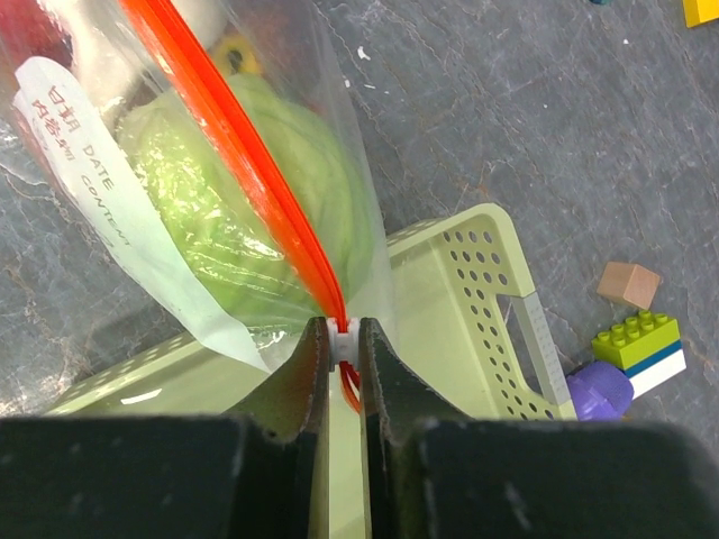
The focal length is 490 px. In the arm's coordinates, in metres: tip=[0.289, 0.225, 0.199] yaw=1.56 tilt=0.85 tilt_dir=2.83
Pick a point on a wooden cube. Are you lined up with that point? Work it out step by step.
Wooden cube: at (627, 286)
Going straight down, the gripper lands at: (259, 271)
Offset right in the picture ≈ 0.289 m
Offset up in the picture ≈ -0.018 m
Picture right, in the arm's axes = (cos(yaw), sin(yaw)) = (cos(1.56), sin(1.56)) = (0.011, 1.000)
Picture up, in the arm's axes = (-sin(yaw), cos(yaw)) = (-1.000, 0.011)
Move = offset right × picture right + offset up × picture up = 0.289 × (0.011, 1.000) + (-0.018) × (-1.000, 0.011) = (0.021, 0.289) m
Target = tip + move = (0.289, 0.225) + (0.021, 0.289) = (0.310, 0.514) m
Distance to move = √(0.021² + 0.289²) = 0.290 m
Lined up (within 0.02 m)? 0.290 ≥ 0.02, so no
